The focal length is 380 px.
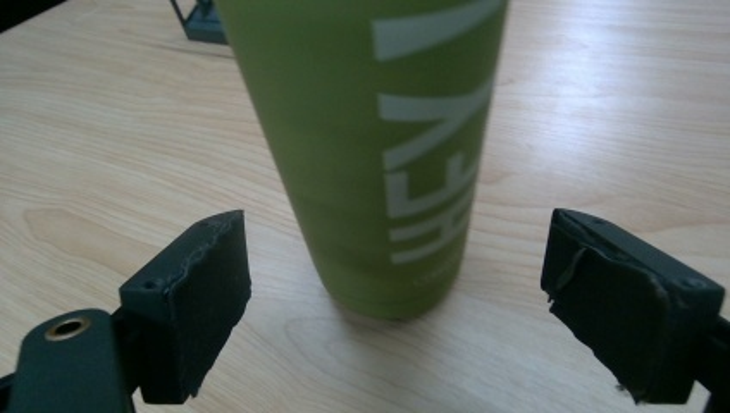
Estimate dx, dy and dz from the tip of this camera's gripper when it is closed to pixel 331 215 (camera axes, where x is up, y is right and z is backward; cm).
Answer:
(0.4, -1.9, -0.2)

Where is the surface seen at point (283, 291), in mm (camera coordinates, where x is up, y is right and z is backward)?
(-42, -40, -185)

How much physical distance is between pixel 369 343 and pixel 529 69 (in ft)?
0.776

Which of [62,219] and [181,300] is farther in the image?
[62,219]

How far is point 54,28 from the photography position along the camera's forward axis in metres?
0.448

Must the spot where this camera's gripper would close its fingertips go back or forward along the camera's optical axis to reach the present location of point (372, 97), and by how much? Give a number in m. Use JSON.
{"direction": "back", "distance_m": 0.033}

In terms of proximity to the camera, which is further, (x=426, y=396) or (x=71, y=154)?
(x=71, y=154)

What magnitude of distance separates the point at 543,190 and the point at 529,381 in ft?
0.343

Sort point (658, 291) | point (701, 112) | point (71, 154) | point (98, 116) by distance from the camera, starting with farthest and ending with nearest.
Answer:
point (98, 116) → point (71, 154) → point (701, 112) → point (658, 291)

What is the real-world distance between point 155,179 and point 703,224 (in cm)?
31.5

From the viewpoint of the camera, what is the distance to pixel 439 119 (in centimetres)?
8.7

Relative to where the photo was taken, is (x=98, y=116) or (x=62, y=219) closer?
(x=62, y=219)

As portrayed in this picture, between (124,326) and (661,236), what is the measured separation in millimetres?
220

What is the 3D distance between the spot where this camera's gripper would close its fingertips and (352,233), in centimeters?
1.4

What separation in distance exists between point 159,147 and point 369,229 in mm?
225

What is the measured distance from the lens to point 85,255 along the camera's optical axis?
214 mm

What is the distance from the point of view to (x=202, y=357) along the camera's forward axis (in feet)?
0.240

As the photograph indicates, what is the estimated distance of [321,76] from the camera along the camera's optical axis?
0.077 m

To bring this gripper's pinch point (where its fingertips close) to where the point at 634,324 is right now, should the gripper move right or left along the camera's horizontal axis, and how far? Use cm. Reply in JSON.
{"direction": "right", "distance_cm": 4.0}

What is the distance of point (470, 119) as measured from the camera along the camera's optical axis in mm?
95

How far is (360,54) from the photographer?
7.2cm

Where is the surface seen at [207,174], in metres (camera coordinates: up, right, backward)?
(0.021, -0.104, -0.248)

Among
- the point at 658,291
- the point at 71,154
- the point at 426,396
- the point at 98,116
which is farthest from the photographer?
the point at 98,116

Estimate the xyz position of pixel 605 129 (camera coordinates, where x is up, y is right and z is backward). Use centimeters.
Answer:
(4.8, 15.0, -23.2)

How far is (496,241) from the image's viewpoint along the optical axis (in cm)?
19.0

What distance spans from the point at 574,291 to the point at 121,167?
11.29 inches

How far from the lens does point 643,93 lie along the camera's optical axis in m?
0.250
